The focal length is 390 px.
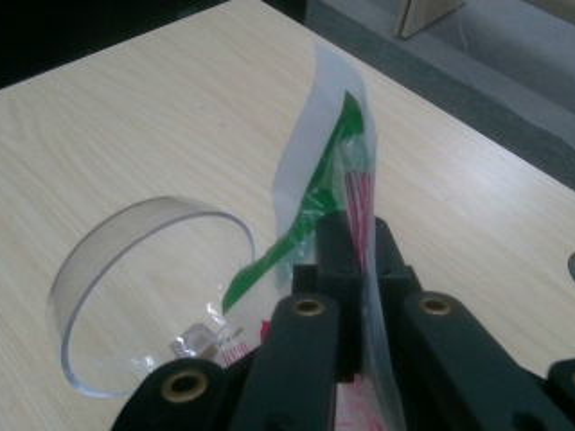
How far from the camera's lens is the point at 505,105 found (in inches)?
56.07

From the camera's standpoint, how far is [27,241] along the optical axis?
316 millimetres

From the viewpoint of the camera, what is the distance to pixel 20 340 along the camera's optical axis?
10.80 inches

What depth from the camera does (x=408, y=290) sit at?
7.9 centimetres

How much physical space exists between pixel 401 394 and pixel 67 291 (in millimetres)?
100

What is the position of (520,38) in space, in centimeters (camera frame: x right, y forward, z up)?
(104.9, 169.3, 79.9)

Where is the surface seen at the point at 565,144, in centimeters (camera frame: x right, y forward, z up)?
(98.8, 132.7, 25.3)

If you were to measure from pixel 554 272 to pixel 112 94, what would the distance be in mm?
462

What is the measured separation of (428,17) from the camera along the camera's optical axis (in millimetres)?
1625

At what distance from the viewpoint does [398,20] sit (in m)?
1.562

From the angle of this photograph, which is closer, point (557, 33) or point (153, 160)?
point (153, 160)

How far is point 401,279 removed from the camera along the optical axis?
3.13 inches

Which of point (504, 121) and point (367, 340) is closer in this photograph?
point (367, 340)

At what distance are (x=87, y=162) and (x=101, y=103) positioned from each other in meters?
0.081

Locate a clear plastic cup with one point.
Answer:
(155, 297)

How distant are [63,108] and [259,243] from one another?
249 millimetres

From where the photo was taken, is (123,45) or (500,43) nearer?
(123,45)

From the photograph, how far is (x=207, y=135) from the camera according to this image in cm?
39.4
